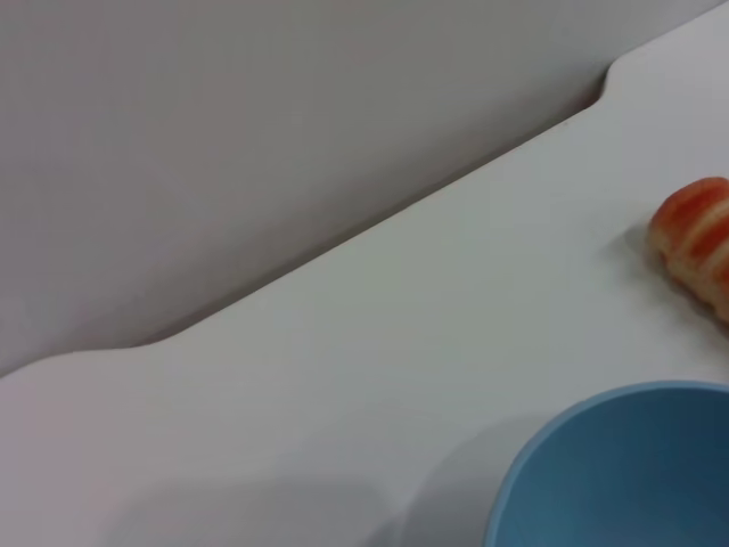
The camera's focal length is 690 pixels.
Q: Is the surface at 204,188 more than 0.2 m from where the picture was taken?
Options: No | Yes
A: Yes
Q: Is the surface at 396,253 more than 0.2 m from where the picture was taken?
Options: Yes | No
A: Yes
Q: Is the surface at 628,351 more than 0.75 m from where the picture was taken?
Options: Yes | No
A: No
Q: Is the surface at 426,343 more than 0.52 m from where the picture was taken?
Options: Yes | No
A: No
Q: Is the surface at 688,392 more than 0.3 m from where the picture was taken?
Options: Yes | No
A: No
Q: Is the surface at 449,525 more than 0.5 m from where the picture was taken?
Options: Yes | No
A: No
